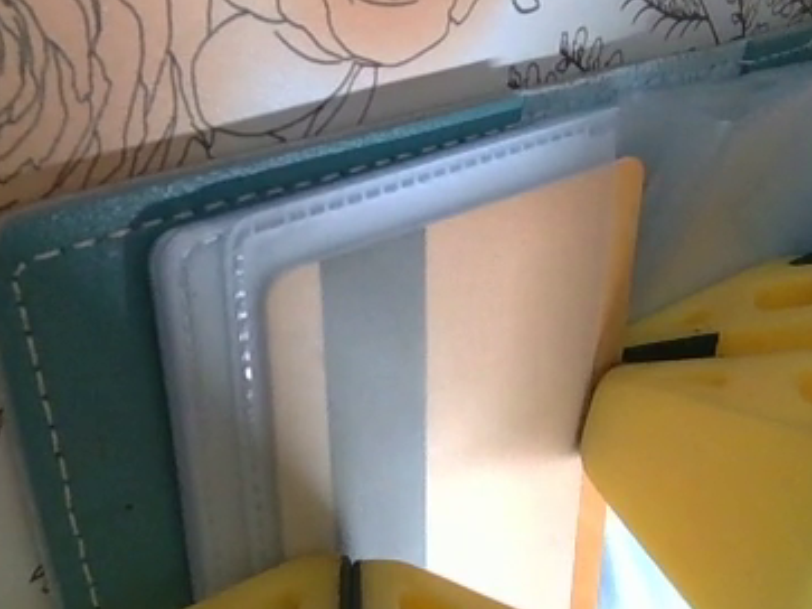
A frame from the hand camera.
Would the left arm have the shorter reach to the card holder located at (68, 417), if arms stood at the photo's left and right edges?
Yes.
A person stands in front of the camera, facing it. Which of their hands, right or left, is farther from the card holder located at (68, 417)?
Left.
